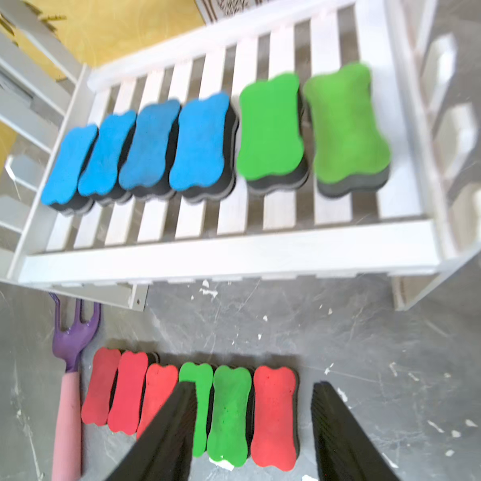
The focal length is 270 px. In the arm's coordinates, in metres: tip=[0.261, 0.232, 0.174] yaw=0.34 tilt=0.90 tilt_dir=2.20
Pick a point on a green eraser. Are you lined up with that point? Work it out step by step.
Green eraser: at (351, 162)
Going straight down, the gripper lands at: (314, 376)
Error right in the image ≈ 0.045 m
Error up in the image ≈ 0.098 m
Image right, in the arm's axes = (cos(yaw), sin(yaw)) = (cos(0.34), sin(0.34)) = (0.943, 0.333)
Image up, in the arm's axes = (-sin(yaw), cos(yaw)) = (-0.333, 0.943)
Move = error right * image right + error up * image up = 0.045 * (0.943, 0.333) + 0.098 * (-0.333, 0.943) = (0.010, 0.107) m
New position = tip + move = (0.261, 0.232) + (0.010, 0.107) = (0.271, 0.339) m
Distance to move = sqrt(0.010^2 + 0.107^2) = 0.107 m
Lined up (within 0.02 m)? 0.107 >= 0.02, so no
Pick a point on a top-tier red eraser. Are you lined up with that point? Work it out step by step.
Top-tier red eraser: at (274, 441)
Going straight down, the gripper lands at: (314, 376)
Error right in the image ≈ -0.034 m
Error up in the image ≈ -0.046 m
Image right, in the arm's axes = (cos(yaw), sin(yaw)) = (cos(0.34), sin(0.34)) = (0.943, 0.333)
Image up, in the arm's axes = (-sin(yaw), cos(yaw)) = (-0.333, 0.943)
Move = error right * image right + error up * image up = -0.034 * (0.943, 0.333) + (-0.046) * (-0.333, 0.943) = (-0.017, -0.055) m
New position = tip + move = (0.261, 0.232) + (-0.017, -0.055) = (0.244, 0.177) m
Distance to move = sqrt((-0.017)^2 + (-0.055)^2) = 0.058 m
Lined up (within 0.02 m)? 0.058 >= 0.02, so no
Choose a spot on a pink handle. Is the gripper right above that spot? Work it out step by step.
Pink handle: at (71, 451)
Going straight down, the gripper lands at: (314, 376)
Error right in the image ≈ -0.256 m
Error up in the image ≈ -0.074 m
Image right, in the arm's axes = (cos(yaw), sin(yaw)) = (cos(0.34), sin(0.34)) = (0.943, 0.333)
Image up, in the arm's axes = (-sin(yaw), cos(yaw)) = (-0.333, 0.943)
Move = error right * image right + error up * image up = -0.256 * (0.943, 0.333) + (-0.074) * (-0.333, 0.943) = (-0.217, -0.155) m
New position = tip + move = (0.261, 0.232) + (-0.217, -0.155) = (0.044, 0.077) m
Distance to move = sqrt((-0.217)^2 + (-0.155)^2) = 0.267 m
Lined up (within 0.02 m)? 0.267 >= 0.02, so no
